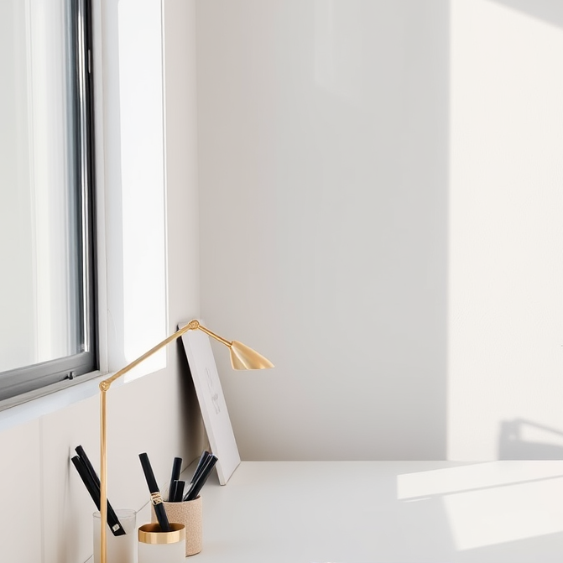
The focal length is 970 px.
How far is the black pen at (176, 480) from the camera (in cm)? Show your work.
Edge pixels: (180, 457), (173, 503)
Actual span across the line of sight ≈ 7.2 cm
Apparent span = √((180 − 173)² + (503 − 457)²) = 47 px
Distance from the camera = focal length × actual span ÷ apparent span = 970 × 7.2 ÷ 47 = 148.6 cm
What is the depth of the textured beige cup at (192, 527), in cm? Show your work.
Edge pixels: (183, 500), (192, 555)
Actual span across the line of sight ≈ 8.8 cm
Apparent span = √((192 − 183)² + (555 − 500)²) = 56 px
Distance from the camera = focal length × actual span ÷ apparent span = 970 × 8.8 ÷ 56 = 152.4 cm
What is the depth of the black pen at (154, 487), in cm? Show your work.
Edge pixels: (143, 452), (166, 532)
Actual span across the line of sight ≈ 11.8 cm
Apparent span = √((166 − 143)² + (532 − 452)²) = 83 px
Distance from the camera = focal length × actual span ÷ apparent span = 970 × 11.8 ÷ 83 = 137.9 cm
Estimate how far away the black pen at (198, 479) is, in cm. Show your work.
Edge pixels: (212, 453), (186, 501)
Actual span across the line of sight ≈ 8.5 cm
Apparent span = √((212 − 186)² + (501 − 453)²) = 55 px
Distance from the camera = focal length × actual span ÷ apparent span = 970 × 8.5 ÷ 55 = 149.9 cm
